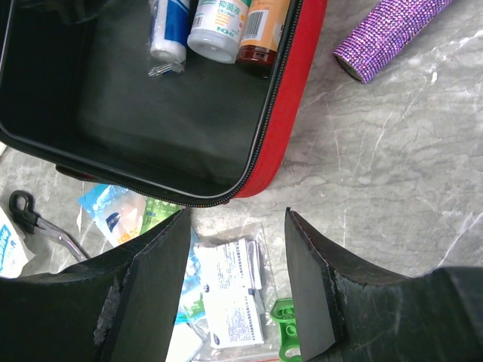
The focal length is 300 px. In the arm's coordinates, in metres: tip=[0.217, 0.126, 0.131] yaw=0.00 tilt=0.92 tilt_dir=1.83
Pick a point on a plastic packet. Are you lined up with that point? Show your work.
Plastic packet: at (232, 282)
Going straight down, the gripper lands at: (287, 200)
Gap right in the image ≈ -0.046 m
Gap up in the image ≈ -0.073 m
Image right, in the arm's axes = (cos(yaw), sin(yaw)) = (cos(0.00), sin(0.00)) = (1.000, 0.000)
Image up, in the arm's axes = (-sin(yaw), cos(yaw)) = (0.000, 1.000)
Move = gap right × image right + gap up × image up = -0.046 × (1.000, 0.000) + (-0.073) × (0.000, 1.000) = (-0.046, -0.073) m
Goal = tip + move = (0.217, 0.126) + (-0.046, -0.073) = (0.171, 0.053) m
Length of the move = √((-0.046)² + (-0.073)²) = 0.086 m
Lined up (within 0.02 m)? 0.086 ≥ 0.02, so no
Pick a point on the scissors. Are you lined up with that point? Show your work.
Scissors: at (27, 219)
Going straight down, the gripper lands at: (287, 200)
Gap right in the image ≈ -0.314 m
Gap up in the image ≈ -0.029 m
Image right, in the arm's axes = (cos(yaw), sin(yaw)) = (cos(0.00), sin(0.00)) = (1.000, 0.000)
Image up, in the arm's axes = (-sin(yaw), cos(yaw)) = (0.000, 1.000)
Move = gap right × image right + gap up × image up = -0.314 × (1.000, 0.000) + (-0.029) × (0.000, 1.000) = (-0.314, -0.029) m
Goal = tip + move = (0.217, 0.126) + (-0.314, -0.029) = (-0.097, 0.097) m
Length of the move = √((-0.314)² + (-0.029)²) = 0.315 m
Lined up (within 0.02 m)? 0.315 ≥ 0.02, so no
